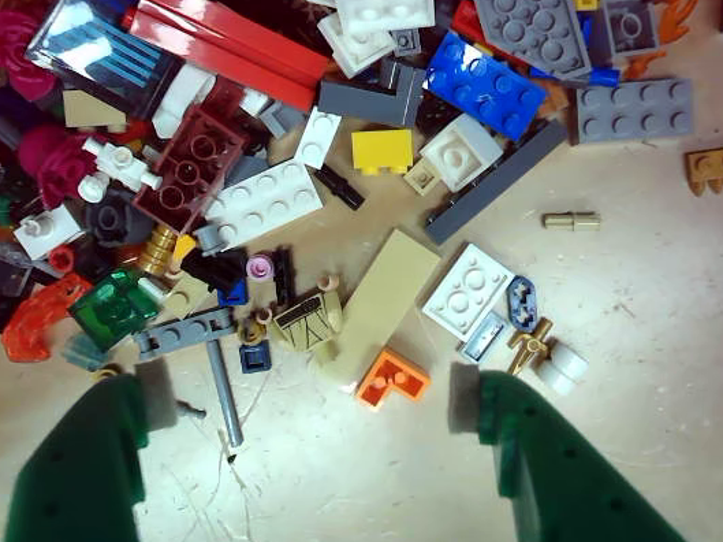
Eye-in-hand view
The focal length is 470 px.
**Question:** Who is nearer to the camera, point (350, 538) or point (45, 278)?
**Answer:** Point (45, 278).

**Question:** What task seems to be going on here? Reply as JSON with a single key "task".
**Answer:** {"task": "picking up or sorting toy building bricks"}

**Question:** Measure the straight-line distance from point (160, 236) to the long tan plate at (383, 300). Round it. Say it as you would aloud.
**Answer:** Ten centimetres.

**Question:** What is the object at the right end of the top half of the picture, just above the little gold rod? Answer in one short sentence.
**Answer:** It is a grey toy building brick with two rows of studs.

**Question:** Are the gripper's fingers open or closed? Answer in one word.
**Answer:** Open

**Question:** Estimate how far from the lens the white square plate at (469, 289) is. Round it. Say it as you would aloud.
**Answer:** Twenty-three centimetres.

